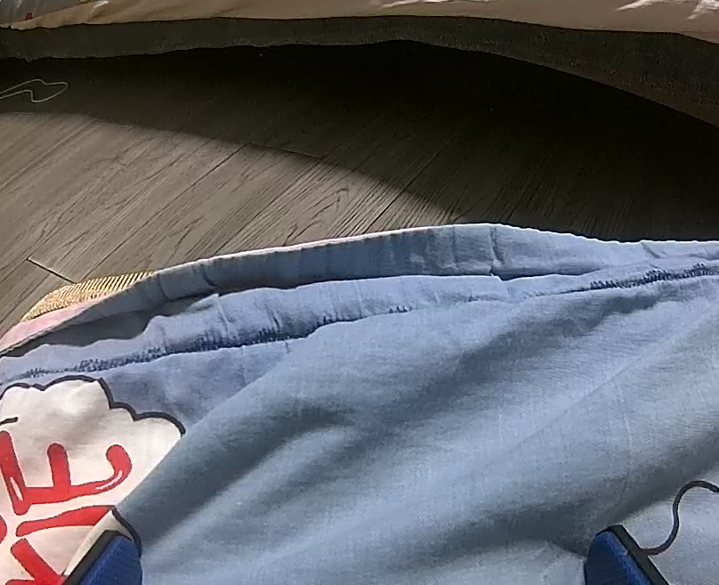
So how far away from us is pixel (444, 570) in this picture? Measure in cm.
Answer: 9.5 centimetres
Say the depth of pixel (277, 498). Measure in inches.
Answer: 4.3 inches
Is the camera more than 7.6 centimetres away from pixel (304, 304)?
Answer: yes
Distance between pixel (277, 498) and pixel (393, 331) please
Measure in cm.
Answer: 4.9 centimetres
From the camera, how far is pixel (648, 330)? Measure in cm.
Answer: 13.6 centimetres
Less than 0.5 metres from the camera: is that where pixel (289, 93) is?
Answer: no
